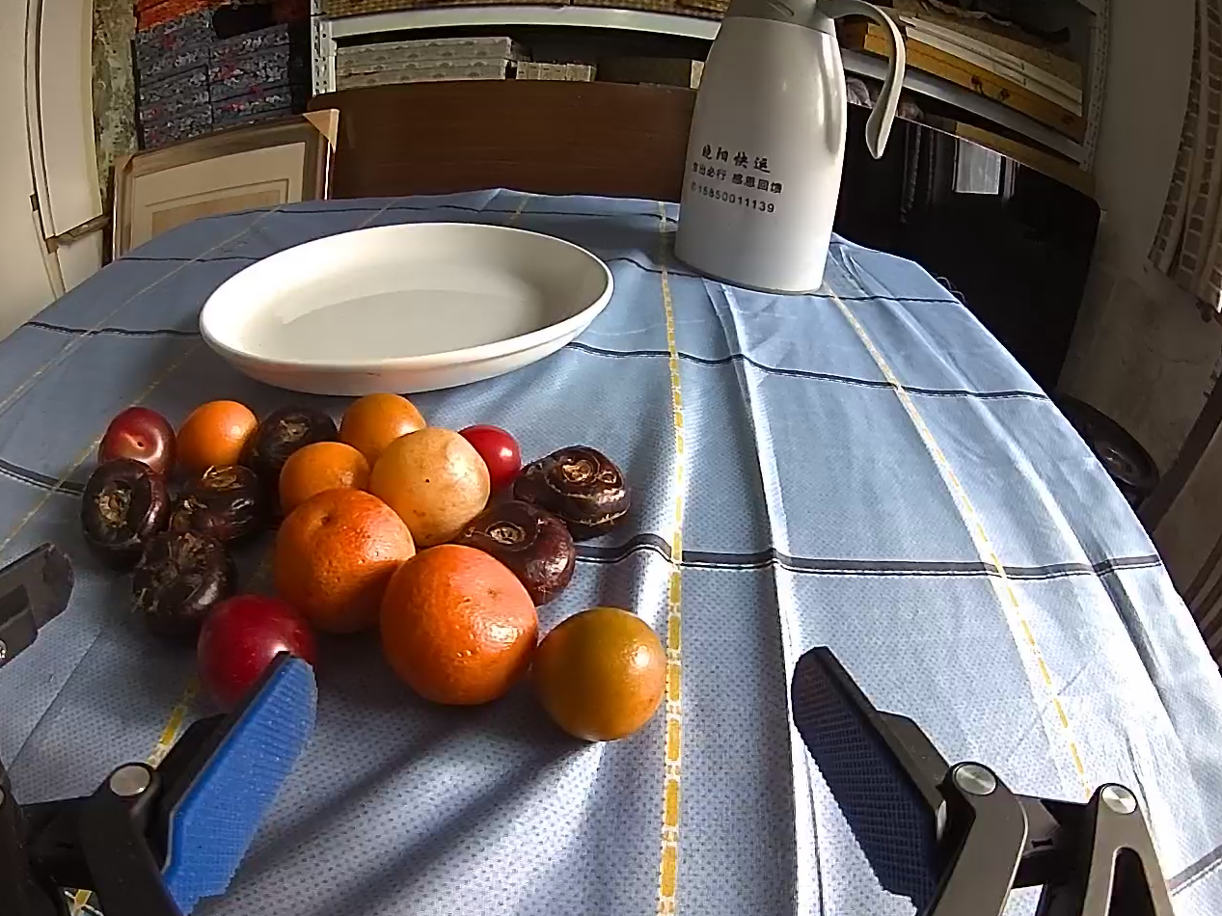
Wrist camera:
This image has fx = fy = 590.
Which way should I push the tall white thermos jug to get it farther from the orange fruit located at 457,621: left or right, from the camera's view?
1: left
2: right
2: right
To stretch a string straight from the camera to one object, which needs the longer string, the orange fruit located at 457,621 or the tall white thermos jug?
1: the tall white thermos jug
2: the orange fruit
1: the tall white thermos jug
True or false: from the camera, it is false that the orange fruit located at 457,621 is right of the tall white thermos jug?
1: true
2: false
1: true
Sorting the tall white thermos jug and the orange fruit located at 457,621 by pixel row counted from the top, smallest first, which ends up first in the list: the tall white thermos jug or the orange fruit located at 457,621?
1: the orange fruit
2: the tall white thermos jug
2: the tall white thermos jug
Does the white plate located at 404,308 come before or after the image centre in a right-to-left scan?
1: after
2: before
1: after
